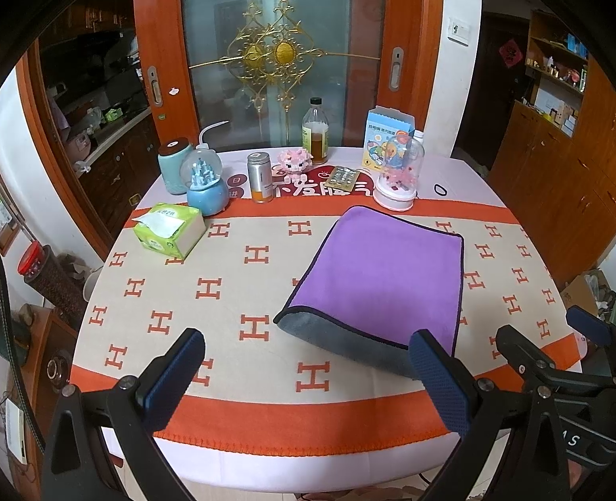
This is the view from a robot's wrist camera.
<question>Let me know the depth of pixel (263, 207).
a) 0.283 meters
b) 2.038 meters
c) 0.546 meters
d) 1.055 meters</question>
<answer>c) 0.546 meters</answer>
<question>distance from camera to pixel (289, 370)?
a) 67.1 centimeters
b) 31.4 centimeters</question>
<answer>b) 31.4 centimeters</answer>
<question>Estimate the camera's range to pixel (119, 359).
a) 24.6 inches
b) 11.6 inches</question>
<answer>b) 11.6 inches</answer>
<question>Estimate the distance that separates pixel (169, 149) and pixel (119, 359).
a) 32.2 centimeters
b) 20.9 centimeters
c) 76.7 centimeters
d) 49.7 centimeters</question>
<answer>d) 49.7 centimeters</answer>
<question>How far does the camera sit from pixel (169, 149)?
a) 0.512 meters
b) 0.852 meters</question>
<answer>a) 0.512 meters</answer>
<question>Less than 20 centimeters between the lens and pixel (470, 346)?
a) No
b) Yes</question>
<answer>a) No</answer>
